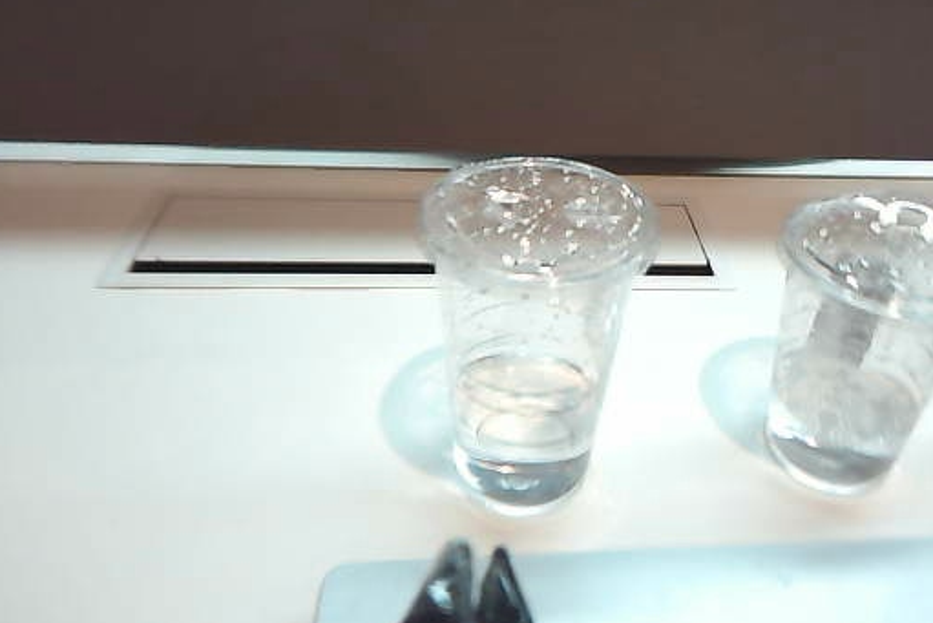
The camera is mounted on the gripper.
> In the direction the gripper is pointing, how far off is the laptop at (727, 618) in centimetres? Leave out the unit.
15.2
> In the direction the gripper is pointing, how far off is the upright coffee cup at (532, 335) in centimetres? Leave out the unit.
19.9
> To get my fingers lined up with the laptop at (727, 618), which way and how far do I move sideways in centimetres? Leave out the unit. Use signs: + is right.
7.4
> gripper cam: up or down to line up with the laptop at (727, 618)?
down
